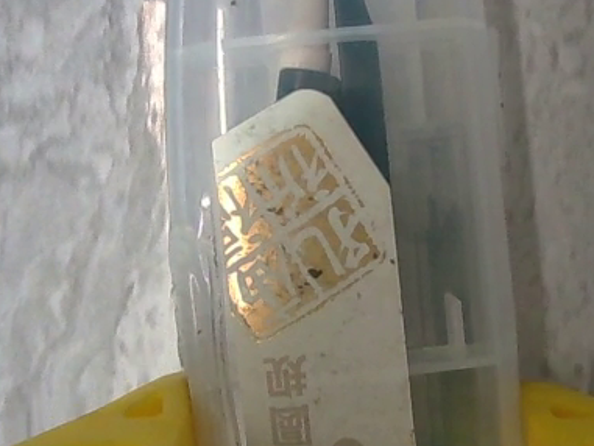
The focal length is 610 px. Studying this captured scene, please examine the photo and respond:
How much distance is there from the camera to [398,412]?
0.082 meters

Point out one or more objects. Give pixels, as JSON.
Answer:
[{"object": "clear plastic case", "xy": [339, 120]}]

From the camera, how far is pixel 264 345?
0.270 ft

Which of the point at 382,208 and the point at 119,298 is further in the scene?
the point at 119,298

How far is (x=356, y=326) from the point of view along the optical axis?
7.8 centimetres

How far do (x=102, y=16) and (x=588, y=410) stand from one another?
97 mm

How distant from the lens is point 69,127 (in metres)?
0.107

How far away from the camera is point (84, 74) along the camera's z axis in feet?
0.346

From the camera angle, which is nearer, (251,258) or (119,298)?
(251,258)

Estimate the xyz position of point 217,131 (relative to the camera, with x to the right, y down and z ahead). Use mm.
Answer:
(-11, -13, 85)

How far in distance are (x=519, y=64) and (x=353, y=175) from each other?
0.123 feet

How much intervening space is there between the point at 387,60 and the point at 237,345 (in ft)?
0.147

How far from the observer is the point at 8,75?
108mm

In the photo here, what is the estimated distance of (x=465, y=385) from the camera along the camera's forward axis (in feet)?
0.284

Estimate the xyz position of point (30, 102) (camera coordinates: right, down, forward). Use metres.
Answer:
(-0.046, -0.021, 0.108)

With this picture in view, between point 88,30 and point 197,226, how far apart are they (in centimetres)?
4.3

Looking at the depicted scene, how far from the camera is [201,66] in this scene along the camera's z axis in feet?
0.294
